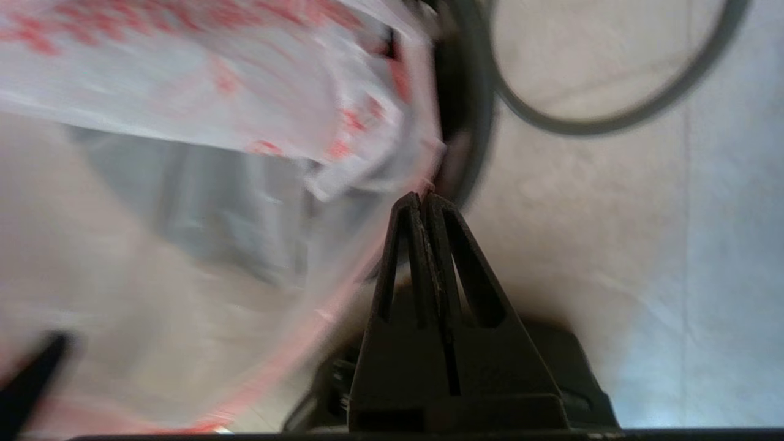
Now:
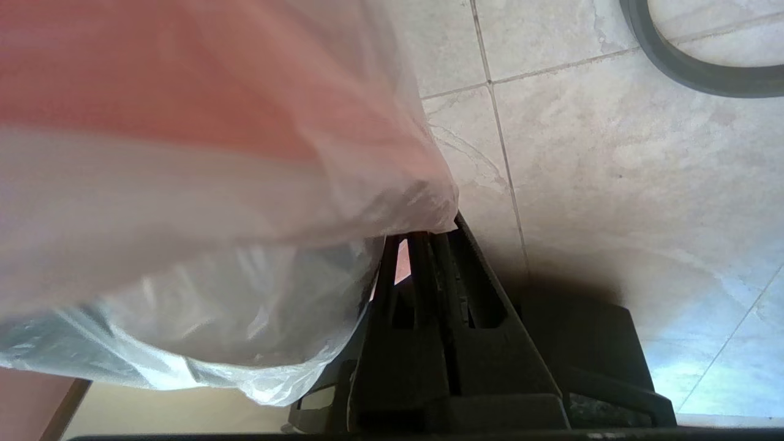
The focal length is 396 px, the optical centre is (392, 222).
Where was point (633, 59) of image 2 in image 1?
[512, 118]
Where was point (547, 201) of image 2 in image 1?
[484, 233]
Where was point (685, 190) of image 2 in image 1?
[582, 216]
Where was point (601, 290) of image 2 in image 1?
[553, 322]
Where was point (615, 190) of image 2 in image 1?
[532, 220]
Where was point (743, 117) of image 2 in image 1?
[597, 155]
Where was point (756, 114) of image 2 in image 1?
[604, 152]
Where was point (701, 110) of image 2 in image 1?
[567, 151]
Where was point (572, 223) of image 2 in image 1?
[508, 252]
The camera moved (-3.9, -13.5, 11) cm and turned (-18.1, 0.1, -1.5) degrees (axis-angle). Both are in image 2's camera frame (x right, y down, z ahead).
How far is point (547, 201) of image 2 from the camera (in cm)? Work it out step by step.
Same point in image 1: (484, 233)
Lens distortion: small
Without the rotation = (484, 233) rotated by (18.1, -0.1, 1.5) degrees = (488, 107)
Shift in y = 107 - 201 = -94 px
Pixels from centre = 107 - 222 = -115 px
Depth = (focal length * move down - pixels from centre * move ahead) / shift = (396 * (-13.5) - (-115) * 11) / (-94) = (-5346 - (-1265)) / (-94) = -4081 / (-94) = 43.4 cm
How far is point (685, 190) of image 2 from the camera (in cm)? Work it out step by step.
Same point in image 1: (582, 216)
Lens distortion: small
Without the rotation = (582, 216) rotated by (18.1, -0.1, 1.5) degrees = (593, 91)
Shift in y = 91 - 190 = -99 px
Pixels from centre = 91 - 222 = -131 px
Depth = (focal length * move down - pixels from centre * move ahead) / shift = (396 * (-13.5) - (-131) * 11) / (-99) = (-5346 - (-1441)) / (-99) = -3905 / (-99) = 39.4 cm
